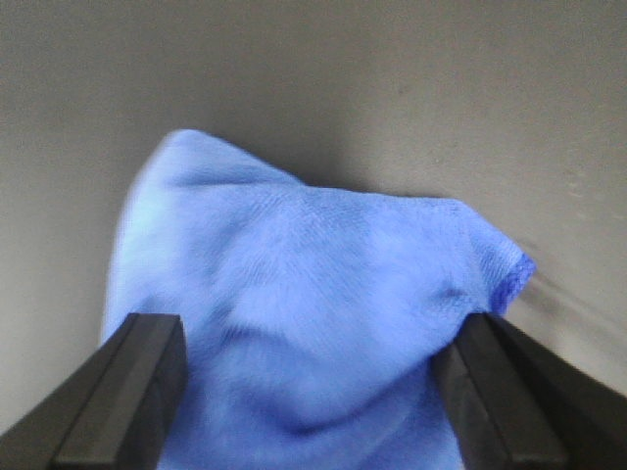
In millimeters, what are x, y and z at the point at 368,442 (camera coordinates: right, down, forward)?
(15, 57, 123)

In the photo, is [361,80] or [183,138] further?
[361,80]

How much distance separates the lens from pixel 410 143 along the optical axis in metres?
0.16

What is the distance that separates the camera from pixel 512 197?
0.16 meters

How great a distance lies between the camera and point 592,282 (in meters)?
0.15

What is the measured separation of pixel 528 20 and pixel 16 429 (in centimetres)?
17.5

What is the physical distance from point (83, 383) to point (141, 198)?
0.06 meters

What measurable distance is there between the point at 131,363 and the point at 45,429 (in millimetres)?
20

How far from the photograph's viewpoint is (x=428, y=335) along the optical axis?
0.382 feet

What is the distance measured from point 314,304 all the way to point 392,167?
0.191 feet

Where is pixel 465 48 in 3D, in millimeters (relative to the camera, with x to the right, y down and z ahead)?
(51, -56, 162)

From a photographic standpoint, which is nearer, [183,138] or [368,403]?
[368,403]

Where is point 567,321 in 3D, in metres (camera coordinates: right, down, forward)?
(0.080, 0.032, 0.151)

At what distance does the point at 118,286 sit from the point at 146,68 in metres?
0.08

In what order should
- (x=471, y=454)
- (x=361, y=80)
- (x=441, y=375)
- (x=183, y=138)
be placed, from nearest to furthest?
(x=471, y=454) < (x=441, y=375) < (x=183, y=138) < (x=361, y=80)

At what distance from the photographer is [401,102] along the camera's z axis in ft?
0.53

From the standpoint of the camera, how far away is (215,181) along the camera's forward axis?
134mm

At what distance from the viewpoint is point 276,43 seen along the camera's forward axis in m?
0.17

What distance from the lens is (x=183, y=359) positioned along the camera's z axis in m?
0.11

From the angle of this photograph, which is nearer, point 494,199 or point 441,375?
point 441,375

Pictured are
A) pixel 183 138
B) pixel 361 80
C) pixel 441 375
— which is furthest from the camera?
pixel 361 80

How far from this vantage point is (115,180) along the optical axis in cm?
16.3
